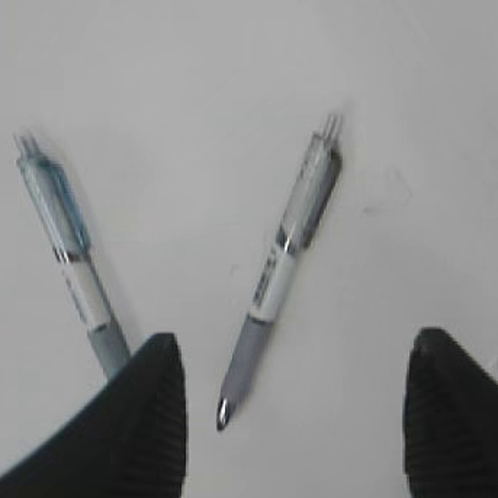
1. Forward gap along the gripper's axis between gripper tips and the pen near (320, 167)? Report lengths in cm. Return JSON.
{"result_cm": 16.8}
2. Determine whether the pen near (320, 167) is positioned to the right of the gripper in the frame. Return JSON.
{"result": true}
